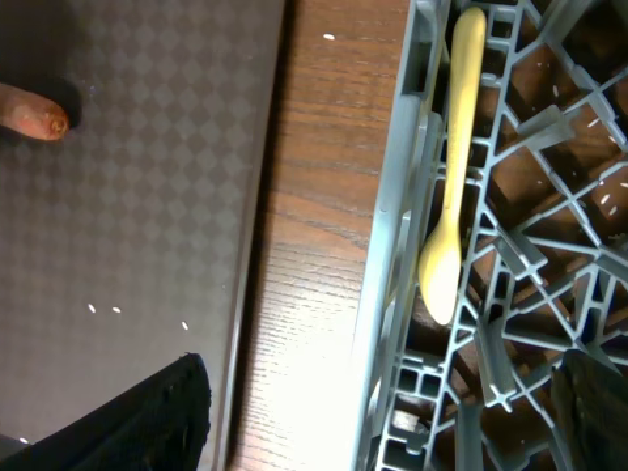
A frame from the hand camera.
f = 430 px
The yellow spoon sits 22.0 centimeters from the camera.
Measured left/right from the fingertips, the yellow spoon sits 3.4 centimeters right.
